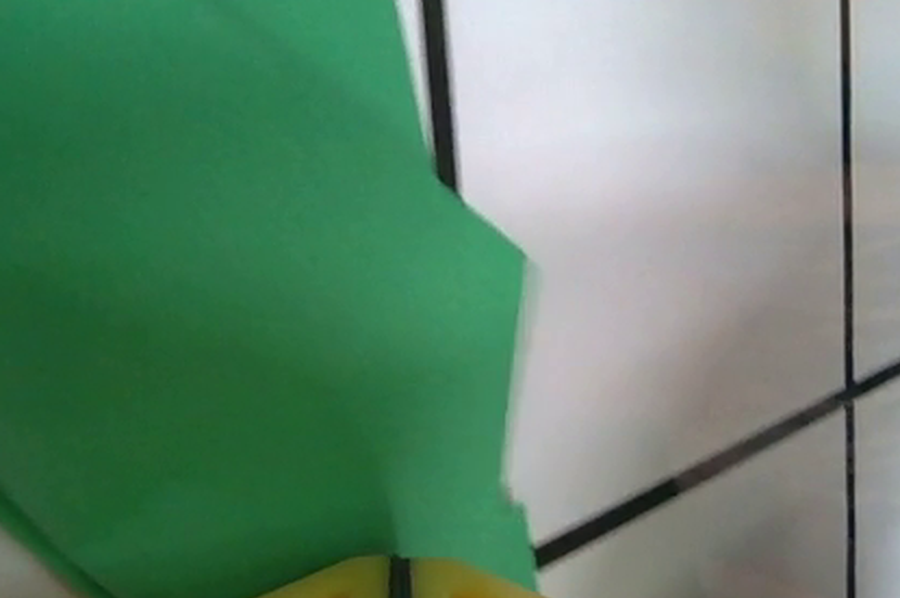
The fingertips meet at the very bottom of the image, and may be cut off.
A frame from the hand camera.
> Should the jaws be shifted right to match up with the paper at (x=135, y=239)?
No
